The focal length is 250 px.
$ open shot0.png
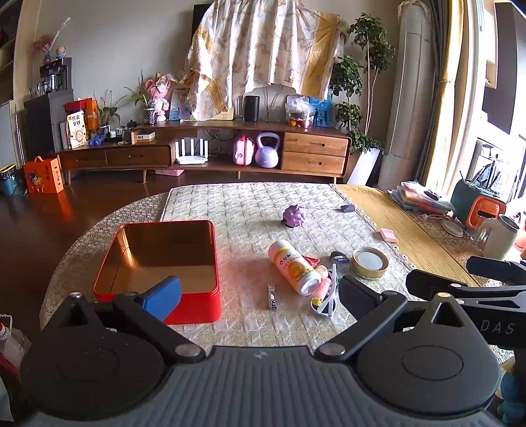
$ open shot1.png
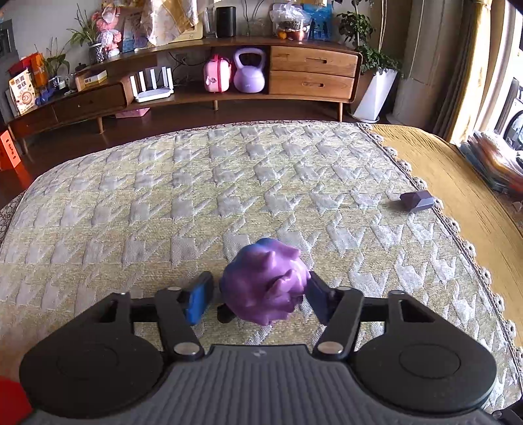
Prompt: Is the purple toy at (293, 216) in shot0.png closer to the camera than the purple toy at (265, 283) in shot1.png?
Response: No

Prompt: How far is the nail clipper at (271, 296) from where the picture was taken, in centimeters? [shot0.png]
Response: Roughly 38 centimeters

